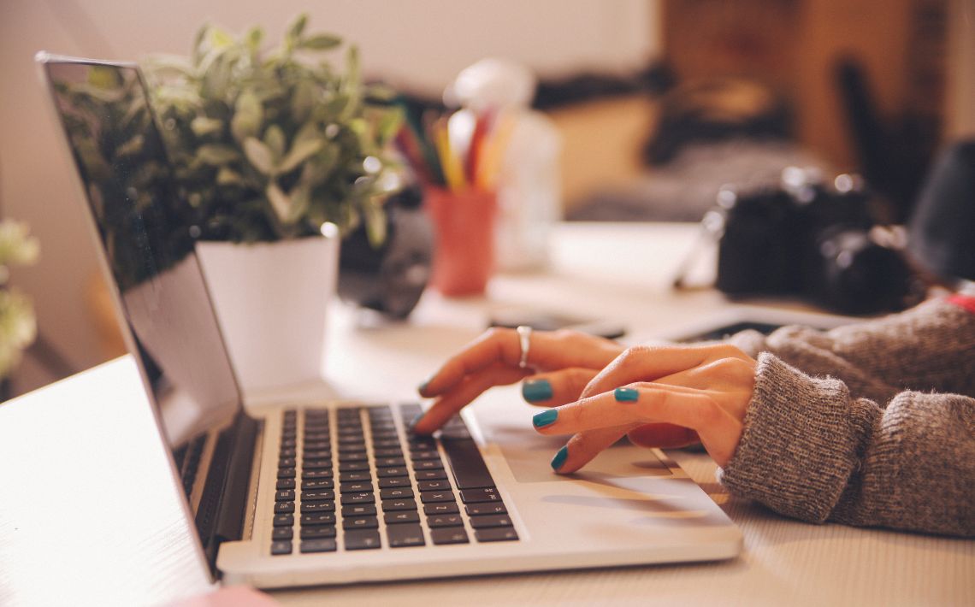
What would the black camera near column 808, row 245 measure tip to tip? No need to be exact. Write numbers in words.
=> Sixteen centimetres.
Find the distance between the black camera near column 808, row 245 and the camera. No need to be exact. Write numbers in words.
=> Ninety-four centimetres.
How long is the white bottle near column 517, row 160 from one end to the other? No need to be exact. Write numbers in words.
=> Nineteen centimetres.
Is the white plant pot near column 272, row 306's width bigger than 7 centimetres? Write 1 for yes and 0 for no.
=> 1
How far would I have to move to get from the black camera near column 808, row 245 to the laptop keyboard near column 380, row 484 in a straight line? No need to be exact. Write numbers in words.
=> Fifty centimetres.
